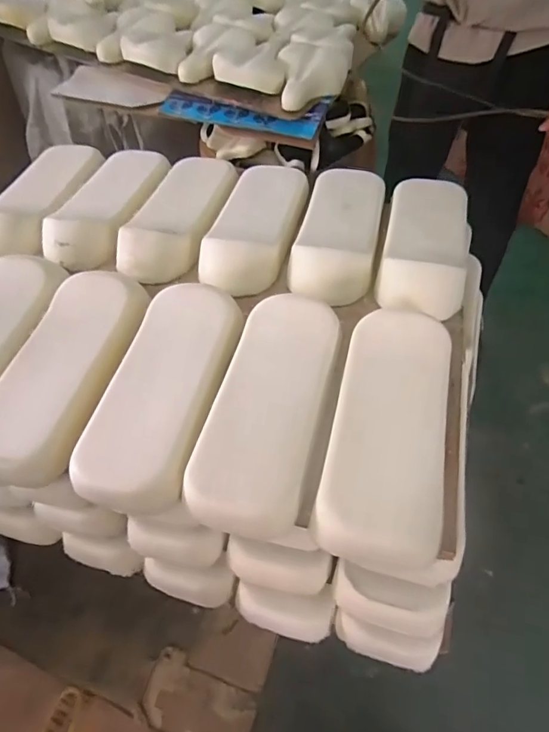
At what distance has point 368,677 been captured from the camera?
1.10m

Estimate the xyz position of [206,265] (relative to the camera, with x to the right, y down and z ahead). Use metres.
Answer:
(-0.133, -0.194, 0.931)

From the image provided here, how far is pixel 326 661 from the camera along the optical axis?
112.4cm

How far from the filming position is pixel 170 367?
746 mm

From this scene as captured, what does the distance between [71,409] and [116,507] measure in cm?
17.0

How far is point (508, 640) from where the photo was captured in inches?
42.02

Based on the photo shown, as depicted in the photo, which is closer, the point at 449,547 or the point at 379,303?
the point at 449,547

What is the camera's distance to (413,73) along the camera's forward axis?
1.14 m

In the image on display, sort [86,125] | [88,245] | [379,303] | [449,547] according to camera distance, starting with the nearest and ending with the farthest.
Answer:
1. [449,547]
2. [379,303]
3. [88,245]
4. [86,125]

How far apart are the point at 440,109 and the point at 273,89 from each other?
0.41 meters

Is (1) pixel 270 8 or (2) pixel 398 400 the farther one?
(1) pixel 270 8

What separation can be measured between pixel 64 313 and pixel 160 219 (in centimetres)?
30.3

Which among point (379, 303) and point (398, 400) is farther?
point (379, 303)

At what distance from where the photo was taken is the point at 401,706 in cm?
105.5

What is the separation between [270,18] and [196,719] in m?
1.86

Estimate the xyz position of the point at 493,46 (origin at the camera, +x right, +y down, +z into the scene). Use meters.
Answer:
(0.459, -0.670, 1.005)

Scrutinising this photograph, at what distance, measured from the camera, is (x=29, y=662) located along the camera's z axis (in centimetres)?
114.4

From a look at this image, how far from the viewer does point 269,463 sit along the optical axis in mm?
639

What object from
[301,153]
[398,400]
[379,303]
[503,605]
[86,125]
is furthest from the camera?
[86,125]

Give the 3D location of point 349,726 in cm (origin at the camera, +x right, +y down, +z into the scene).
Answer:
(16.7, 80.5, 107.1)

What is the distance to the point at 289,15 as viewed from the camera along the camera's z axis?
1.42 meters

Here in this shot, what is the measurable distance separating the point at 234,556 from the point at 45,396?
37.8cm

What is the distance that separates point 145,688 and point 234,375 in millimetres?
830
